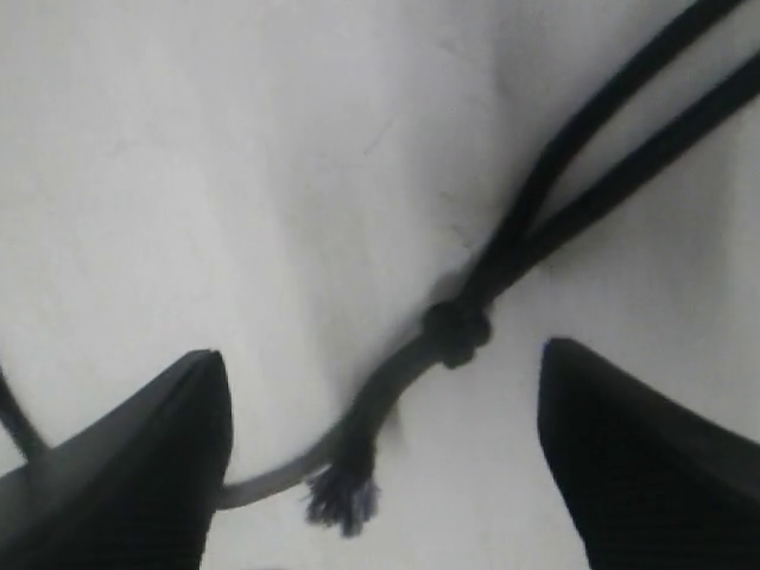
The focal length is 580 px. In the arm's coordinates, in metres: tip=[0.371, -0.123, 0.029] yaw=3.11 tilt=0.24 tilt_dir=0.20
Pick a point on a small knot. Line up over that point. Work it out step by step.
Small knot: pixel (454, 334)
Where the gripper would land: (427, 293)
Gap right in the picture: about 0.009 m
Gap up in the picture: about -0.010 m
Picture right, in the arm's axes = (cos(yaw), sin(yaw)) = (cos(3.11), sin(3.11)) = (-1.000, 0.032)
Picture up, in the arm's axes = (-sin(yaw), cos(yaw)) = (-0.032, -1.000)
Move = gap right * picture right + gap up * picture up = 0.009 * (-1.000, 0.032) + (-0.010) * (-0.032, -1.000) = (-0.009, 0.010) m
Goal = tip + move = (0.371, -0.123) + (-0.009, 0.010) = (0.362, -0.113) m
Distance to move = sqrt((-0.009)^2 + 0.010^2) = 0.013 m
Lined up already (within 0.02 m)? 0.013 < 0.02, so yes
